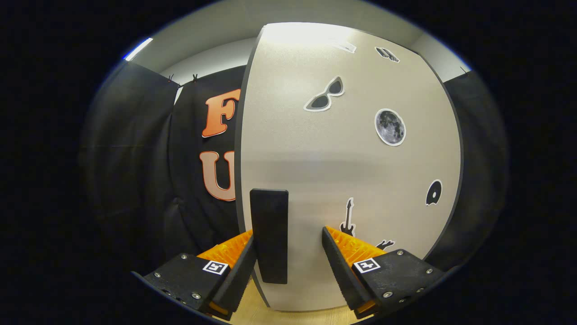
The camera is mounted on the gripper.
What's the camera's distance to the surface at [363, 199] in inches? Answer: It's roughly 5.9 inches from the lens.
Could you figure out which of the surface at [305, 186] and the surface at [274, 226] is farther away? Answer: I think the surface at [305, 186].
What's the distance from my viewpoint to the surface at [308, 115] in inches? Answer: The depth is 5.9 inches.
How far does the camera sit from the surface at [208, 164] in inches? Answer: 32.2 inches, roughly.
How far away from the viewer does the surface at [313, 228] sit in inches? Answer: It's roughly 6.0 inches from the lens.
